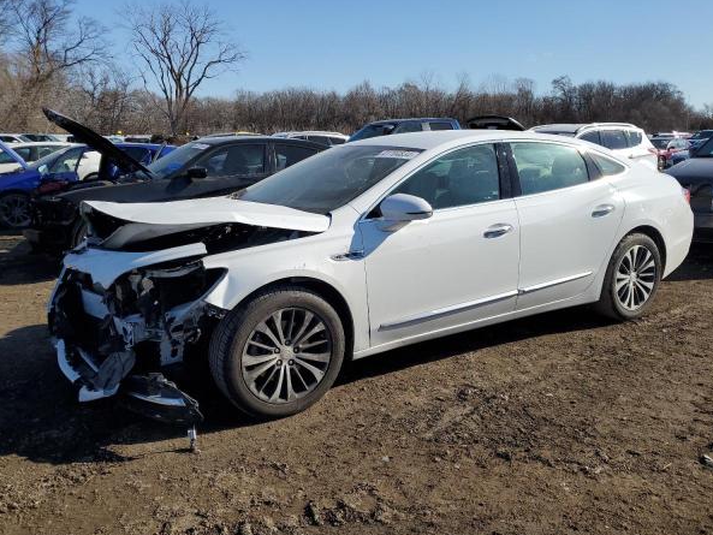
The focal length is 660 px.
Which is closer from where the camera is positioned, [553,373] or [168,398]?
[168,398]

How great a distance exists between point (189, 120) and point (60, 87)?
11.6m

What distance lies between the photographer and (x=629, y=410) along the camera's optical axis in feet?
12.7

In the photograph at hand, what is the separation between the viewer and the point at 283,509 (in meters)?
2.95

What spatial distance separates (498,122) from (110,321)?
211 inches

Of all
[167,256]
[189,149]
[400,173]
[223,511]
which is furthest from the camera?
[189,149]

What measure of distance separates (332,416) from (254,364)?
0.60 metres

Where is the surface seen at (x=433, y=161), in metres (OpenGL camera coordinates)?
(0.52, 0.72, -4.48)

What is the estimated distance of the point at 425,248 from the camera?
4.20 m

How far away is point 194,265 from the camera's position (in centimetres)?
362

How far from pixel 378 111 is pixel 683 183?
47.3 meters

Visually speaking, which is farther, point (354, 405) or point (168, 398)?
point (354, 405)

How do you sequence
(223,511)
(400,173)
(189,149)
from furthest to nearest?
(189,149) > (400,173) > (223,511)

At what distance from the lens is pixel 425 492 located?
10.0 feet

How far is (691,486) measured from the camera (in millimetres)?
3059

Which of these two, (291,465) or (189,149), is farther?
(189,149)

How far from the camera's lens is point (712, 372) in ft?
14.6

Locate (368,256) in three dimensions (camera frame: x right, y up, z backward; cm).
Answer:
(7, 7, -401)

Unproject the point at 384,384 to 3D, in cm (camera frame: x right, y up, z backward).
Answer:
(18, -77, -438)

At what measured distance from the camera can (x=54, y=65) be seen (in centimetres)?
4976

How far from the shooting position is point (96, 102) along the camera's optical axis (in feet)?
164

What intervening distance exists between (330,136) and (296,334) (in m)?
17.6

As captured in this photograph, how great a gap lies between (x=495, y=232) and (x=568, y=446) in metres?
1.60
